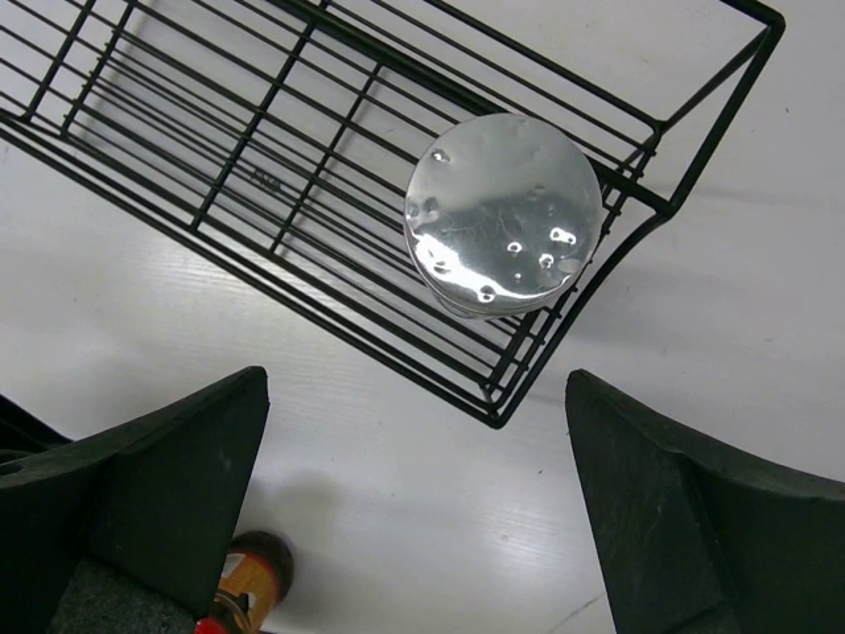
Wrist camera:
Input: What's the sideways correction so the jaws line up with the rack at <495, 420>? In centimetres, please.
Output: My estimate is 3.7 cm to the right.
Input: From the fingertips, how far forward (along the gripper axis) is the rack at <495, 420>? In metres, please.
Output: 0.050 m.
